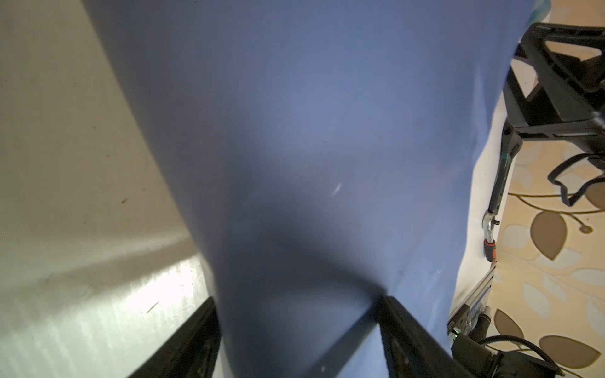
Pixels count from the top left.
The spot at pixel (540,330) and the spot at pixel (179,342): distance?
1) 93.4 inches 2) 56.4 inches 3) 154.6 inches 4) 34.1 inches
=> 4
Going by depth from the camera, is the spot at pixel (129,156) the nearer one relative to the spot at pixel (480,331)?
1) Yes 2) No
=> 1
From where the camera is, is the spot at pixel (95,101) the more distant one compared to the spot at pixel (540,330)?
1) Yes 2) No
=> 2
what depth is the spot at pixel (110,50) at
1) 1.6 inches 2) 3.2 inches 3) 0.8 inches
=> 2
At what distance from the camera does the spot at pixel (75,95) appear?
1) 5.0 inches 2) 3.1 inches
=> 2
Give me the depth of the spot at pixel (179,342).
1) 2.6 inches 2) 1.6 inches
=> 1
